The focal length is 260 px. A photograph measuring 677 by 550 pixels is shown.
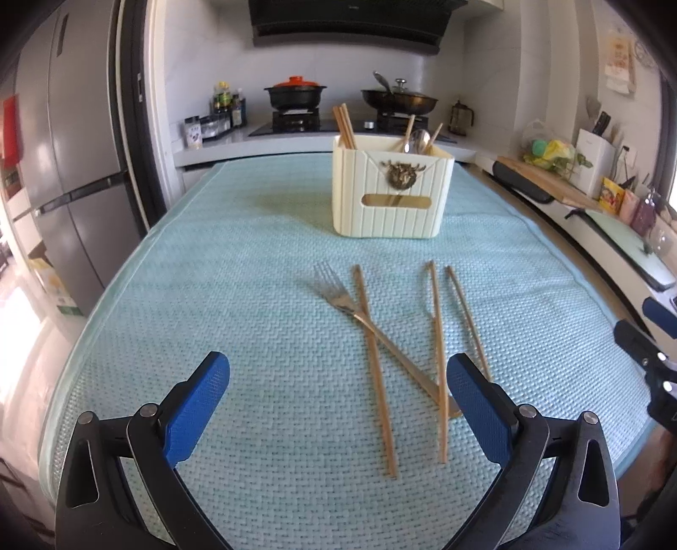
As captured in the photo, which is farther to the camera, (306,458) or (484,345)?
(484,345)

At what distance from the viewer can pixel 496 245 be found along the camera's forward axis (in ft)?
1.212

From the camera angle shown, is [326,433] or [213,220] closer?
[326,433]

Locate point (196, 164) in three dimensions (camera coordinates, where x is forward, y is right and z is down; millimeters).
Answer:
(715, -464, -383)

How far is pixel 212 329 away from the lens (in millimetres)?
234

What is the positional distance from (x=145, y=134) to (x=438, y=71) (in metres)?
1.350

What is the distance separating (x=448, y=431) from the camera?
0.160 meters

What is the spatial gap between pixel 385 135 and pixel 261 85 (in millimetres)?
732

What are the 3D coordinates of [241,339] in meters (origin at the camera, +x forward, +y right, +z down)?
(0.227, -0.087, 0.055)

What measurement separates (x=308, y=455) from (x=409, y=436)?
2.87 inches

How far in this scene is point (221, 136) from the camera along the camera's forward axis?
823mm

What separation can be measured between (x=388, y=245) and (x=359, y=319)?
0.141m

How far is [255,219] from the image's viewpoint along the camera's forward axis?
402 millimetres

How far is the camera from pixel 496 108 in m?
0.794

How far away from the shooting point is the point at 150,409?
0.063 meters

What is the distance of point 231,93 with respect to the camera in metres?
0.932

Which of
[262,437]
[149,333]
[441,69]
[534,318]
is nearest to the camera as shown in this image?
[262,437]

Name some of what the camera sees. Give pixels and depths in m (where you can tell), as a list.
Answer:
- black pot [295, 95]: 0.789 m
- wooden chopstick [375, 364]: 0.210 m
- wok [400, 100]: 0.775 m
- metal fork [339, 296]: 0.273 m
- fridge [72, 169]
- cream ribbed utensil holder [392, 193]: 0.319 m
